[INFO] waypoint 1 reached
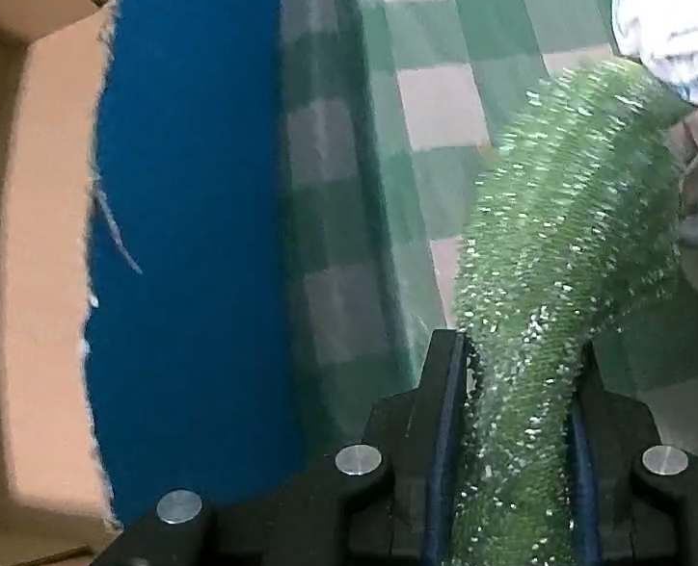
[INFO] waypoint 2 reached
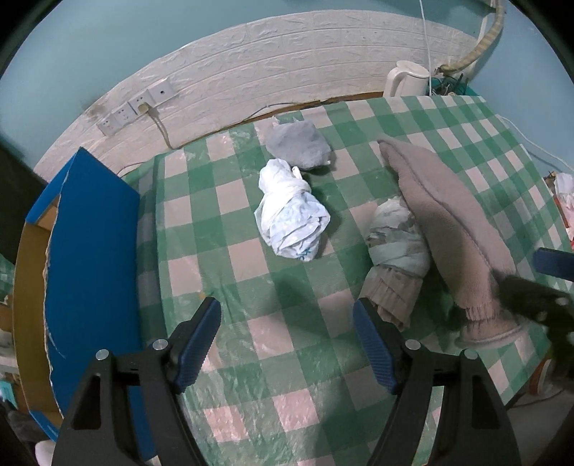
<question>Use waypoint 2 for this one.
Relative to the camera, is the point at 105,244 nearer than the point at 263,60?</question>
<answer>yes</answer>
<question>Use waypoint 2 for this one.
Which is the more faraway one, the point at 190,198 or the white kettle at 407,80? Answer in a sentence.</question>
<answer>The white kettle at 407,80 sits farther back.</answer>
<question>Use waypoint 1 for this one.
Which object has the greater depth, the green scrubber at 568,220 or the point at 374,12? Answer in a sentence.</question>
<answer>The point at 374,12 is further away.</answer>
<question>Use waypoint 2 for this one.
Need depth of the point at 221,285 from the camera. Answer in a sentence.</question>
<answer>That's 18.5 centimeters.</answer>
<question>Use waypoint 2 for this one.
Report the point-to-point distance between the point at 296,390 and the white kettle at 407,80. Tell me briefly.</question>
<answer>Looks like 82.2 centimeters.</answer>
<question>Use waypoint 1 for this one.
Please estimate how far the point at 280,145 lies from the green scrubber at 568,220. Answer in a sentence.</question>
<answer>They're about 17.0 centimeters apart.</answer>
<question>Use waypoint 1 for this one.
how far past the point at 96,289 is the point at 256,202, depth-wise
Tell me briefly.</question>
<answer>Approximately 9.1 centimeters.</answer>
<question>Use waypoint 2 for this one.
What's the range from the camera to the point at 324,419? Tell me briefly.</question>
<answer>About 13.5 centimeters from the camera.</answer>
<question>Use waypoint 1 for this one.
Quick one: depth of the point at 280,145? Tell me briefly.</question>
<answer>Estimated at 24.4 centimeters.</answer>
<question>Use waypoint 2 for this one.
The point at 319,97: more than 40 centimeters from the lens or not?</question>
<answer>yes</answer>
